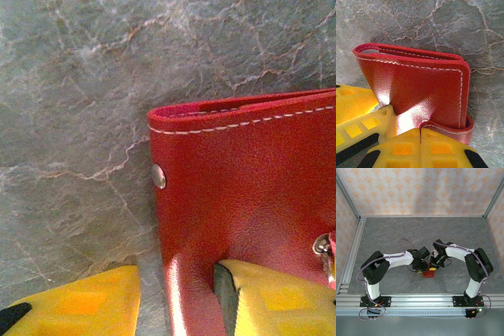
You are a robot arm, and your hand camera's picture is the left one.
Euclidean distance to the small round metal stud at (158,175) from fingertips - 41 millimetres
